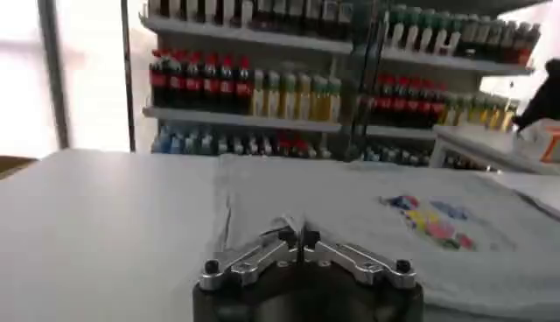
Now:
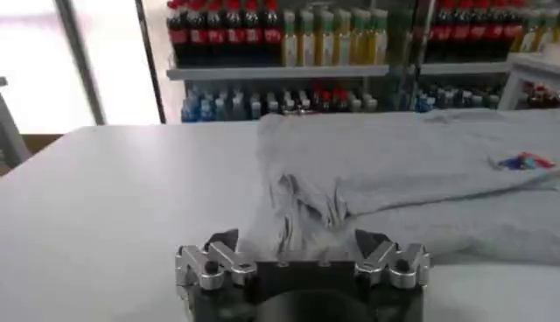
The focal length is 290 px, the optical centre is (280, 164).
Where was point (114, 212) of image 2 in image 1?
[95, 210]
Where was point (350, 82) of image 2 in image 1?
[309, 135]
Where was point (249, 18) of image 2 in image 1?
[224, 73]
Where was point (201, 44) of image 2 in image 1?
[179, 89]
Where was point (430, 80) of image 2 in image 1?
[377, 139]
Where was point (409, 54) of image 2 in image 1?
[358, 117]
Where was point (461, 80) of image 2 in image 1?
[401, 142]
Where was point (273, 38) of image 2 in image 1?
[243, 91]
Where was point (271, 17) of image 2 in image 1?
[243, 73]
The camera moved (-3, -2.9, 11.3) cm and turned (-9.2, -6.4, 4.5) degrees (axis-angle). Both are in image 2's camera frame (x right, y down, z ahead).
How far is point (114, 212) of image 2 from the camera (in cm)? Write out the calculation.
In image 1: (95, 210)
Lens distortion: small
With the camera's turn undone = (95, 210) rotated by (9.2, 6.4, -4.5) degrees = (142, 174)
Shift in y = 174 − 212 = -38 px
Pixels from centre = 174 − 164 = 10 px
Depth = (focal length × move down − pixels from centre × move ahead) ÷ shift = (290 × (-2.9) − 10 × 11.3) ÷ (-38) = (-841 − 113) ÷ (-38) = -954 ÷ (-38) = 25.1 cm
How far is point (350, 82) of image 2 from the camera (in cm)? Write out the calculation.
In image 1: (309, 135)
Lens distortion: small
With the camera's turn undone = (309, 135) rotated by (9.2, 6.4, -4.5) degrees = (339, 82)
Shift in x = 339 − 350 = -11 px
Pixels from centre = 339 − 280 = 59 px
Depth = (focal length × move right − pixels from centre × move ahead) ÷ shift = (290 × (-3) − 59 × 11.3) ÷ (-11) = (-870 − 666.7) ÷ (-11) = -1536.7 ÷ (-11) = 139.7 cm
